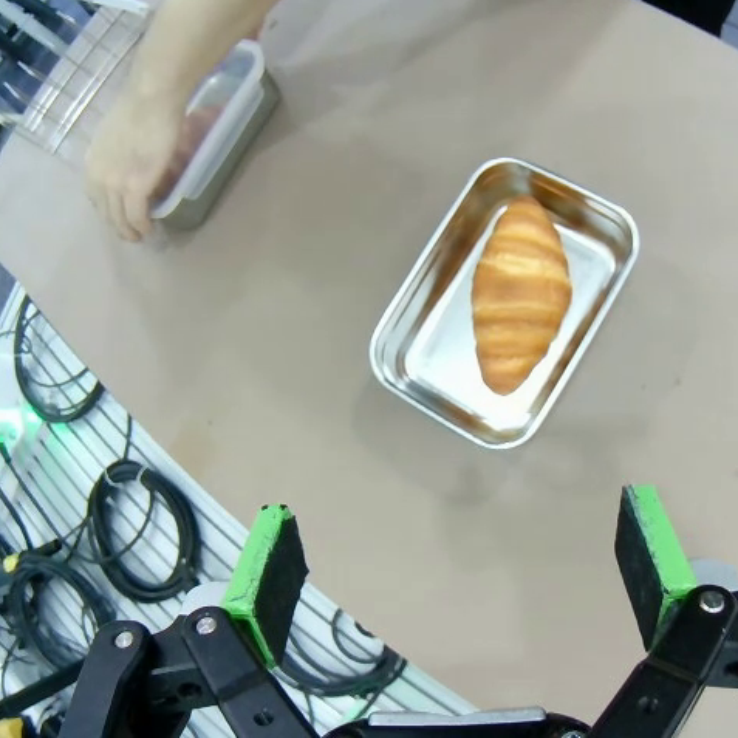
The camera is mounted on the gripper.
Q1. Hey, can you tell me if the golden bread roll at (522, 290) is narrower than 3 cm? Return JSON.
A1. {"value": false}

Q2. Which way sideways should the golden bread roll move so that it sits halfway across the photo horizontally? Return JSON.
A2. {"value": "left"}

